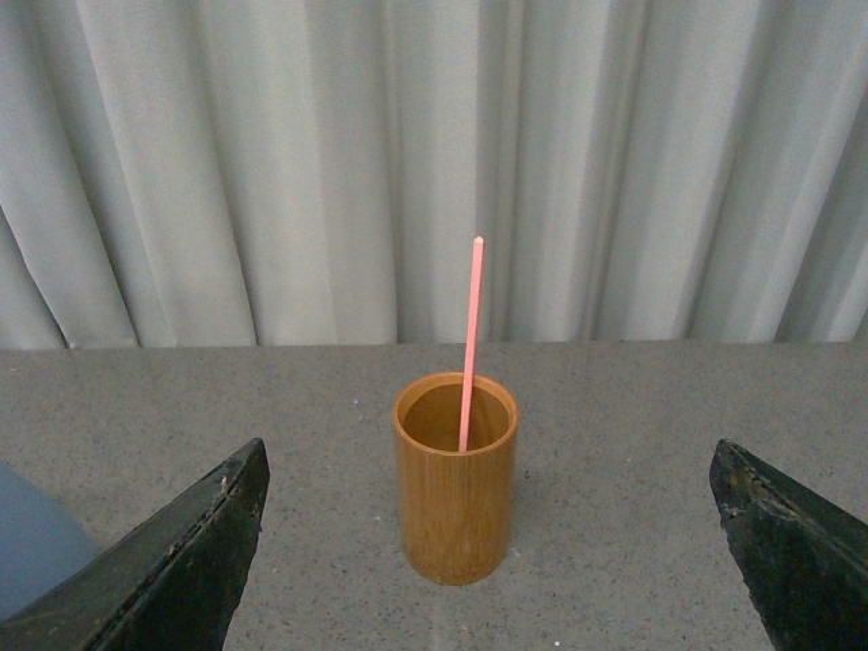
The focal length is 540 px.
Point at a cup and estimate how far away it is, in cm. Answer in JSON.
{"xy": [456, 494], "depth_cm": 32.5}
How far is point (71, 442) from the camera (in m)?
0.503
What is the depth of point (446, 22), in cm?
48.4
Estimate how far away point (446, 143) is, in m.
0.543
